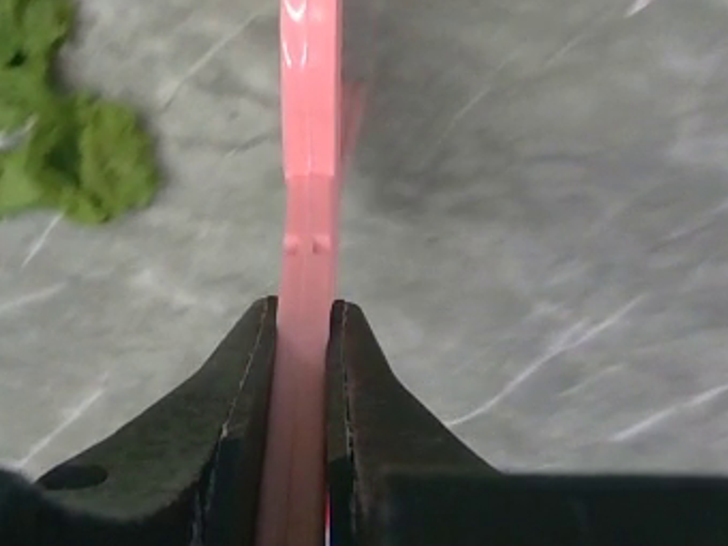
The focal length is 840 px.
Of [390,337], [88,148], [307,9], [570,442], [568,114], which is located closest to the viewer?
[307,9]

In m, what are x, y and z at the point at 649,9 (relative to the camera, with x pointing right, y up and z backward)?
(0.090, 0.083, -0.262)

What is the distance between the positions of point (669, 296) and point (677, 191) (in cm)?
3.8

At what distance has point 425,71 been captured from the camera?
0.865 ft

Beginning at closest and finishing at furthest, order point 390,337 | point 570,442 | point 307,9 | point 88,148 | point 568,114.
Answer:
1. point 307,9
2. point 88,148
3. point 568,114
4. point 390,337
5. point 570,442

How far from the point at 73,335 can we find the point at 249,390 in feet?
0.675

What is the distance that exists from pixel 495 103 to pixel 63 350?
6.60 inches

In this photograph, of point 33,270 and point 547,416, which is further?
point 547,416

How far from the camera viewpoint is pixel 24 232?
0.895ft

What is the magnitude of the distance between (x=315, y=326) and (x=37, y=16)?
16.7 centimetres

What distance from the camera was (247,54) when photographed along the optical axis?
0.258 meters

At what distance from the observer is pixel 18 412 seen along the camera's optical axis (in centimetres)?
29.5

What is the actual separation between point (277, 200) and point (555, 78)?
98mm

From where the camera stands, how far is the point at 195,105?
0.860ft

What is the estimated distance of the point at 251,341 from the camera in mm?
117

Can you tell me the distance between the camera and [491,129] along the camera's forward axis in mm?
272

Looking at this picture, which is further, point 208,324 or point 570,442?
point 570,442

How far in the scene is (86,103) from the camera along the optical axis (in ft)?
0.830

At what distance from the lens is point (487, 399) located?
1.005 feet

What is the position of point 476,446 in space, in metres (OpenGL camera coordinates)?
(0.041, -0.063, -0.313)

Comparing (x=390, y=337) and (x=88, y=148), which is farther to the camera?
(x=390, y=337)

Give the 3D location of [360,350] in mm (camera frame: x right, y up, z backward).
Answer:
(-1, -10, -115)

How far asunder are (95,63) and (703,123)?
0.645 feet
